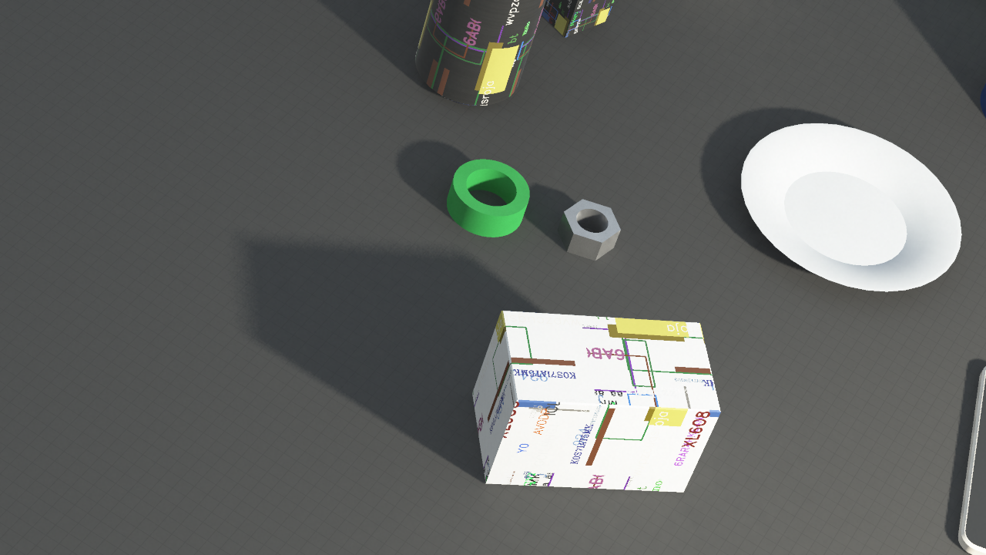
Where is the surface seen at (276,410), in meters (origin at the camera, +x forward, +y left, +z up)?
(1.412, 0.122, -0.075)

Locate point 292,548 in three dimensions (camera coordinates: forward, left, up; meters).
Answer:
(1.350, 0.108, -0.146)

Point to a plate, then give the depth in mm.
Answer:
(851, 207), 1632 mm

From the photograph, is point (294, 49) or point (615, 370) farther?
point (294, 49)

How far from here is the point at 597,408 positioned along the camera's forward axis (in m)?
1.371

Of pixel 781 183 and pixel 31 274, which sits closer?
pixel 31 274

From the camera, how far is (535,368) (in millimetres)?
1377

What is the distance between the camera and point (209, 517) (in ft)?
4.432

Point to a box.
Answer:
[594,401]

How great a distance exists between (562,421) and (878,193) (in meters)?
0.372

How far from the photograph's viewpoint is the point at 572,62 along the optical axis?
5.485 ft

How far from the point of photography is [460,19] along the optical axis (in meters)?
1.566

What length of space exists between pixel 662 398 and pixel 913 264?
0.289 metres

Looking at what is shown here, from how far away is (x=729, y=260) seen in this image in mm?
1579

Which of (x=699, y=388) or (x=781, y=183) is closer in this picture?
(x=699, y=388)

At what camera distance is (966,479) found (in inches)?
58.85

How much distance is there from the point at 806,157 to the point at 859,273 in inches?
4.08

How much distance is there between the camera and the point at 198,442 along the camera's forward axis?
1.384m

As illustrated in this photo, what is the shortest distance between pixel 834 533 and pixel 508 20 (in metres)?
0.379
